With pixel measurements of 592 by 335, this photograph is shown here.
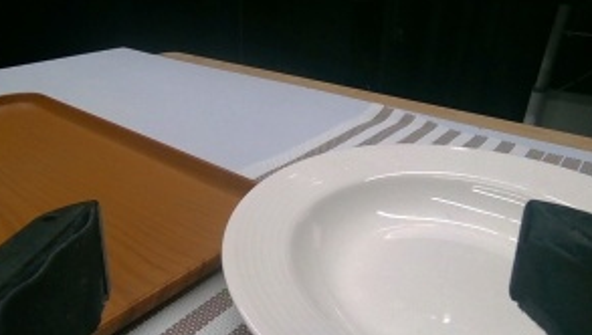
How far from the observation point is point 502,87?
1.543 m

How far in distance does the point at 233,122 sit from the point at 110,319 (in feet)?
0.898

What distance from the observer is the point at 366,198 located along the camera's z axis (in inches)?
10.02

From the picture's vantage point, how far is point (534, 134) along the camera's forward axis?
0.420 meters

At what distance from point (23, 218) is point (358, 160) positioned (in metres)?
0.208

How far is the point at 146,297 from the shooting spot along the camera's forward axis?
7.14 inches

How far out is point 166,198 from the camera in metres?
0.282

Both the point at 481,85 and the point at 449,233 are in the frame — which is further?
the point at 481,85

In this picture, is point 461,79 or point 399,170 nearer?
point 399,170

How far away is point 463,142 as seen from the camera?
1.243ft

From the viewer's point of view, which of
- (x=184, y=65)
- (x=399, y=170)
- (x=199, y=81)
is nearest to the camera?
(x=399, y=170)

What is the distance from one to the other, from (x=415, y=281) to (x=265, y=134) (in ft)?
0.718

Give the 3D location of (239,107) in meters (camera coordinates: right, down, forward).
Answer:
(-0.060, -0.062, 0.461)

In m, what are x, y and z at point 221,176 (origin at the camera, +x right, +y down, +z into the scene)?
(-0.051, 0.006, 0.296)

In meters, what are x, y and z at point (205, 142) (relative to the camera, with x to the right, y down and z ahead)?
(-0.079, -0.021, 0.376)

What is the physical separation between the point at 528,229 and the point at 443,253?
151 millimetres

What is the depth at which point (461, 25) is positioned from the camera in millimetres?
1483

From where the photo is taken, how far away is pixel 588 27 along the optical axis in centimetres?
136.8

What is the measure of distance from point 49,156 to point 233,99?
20.8 centimetres

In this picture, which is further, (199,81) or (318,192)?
(199,81)

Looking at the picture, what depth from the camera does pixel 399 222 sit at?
0.826 feet

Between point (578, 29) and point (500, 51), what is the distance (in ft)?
0.706

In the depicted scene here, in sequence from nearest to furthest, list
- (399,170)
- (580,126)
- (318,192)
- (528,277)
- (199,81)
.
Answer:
(528,277) → (318,192) → (399,170) → (199,81) → (580,126)
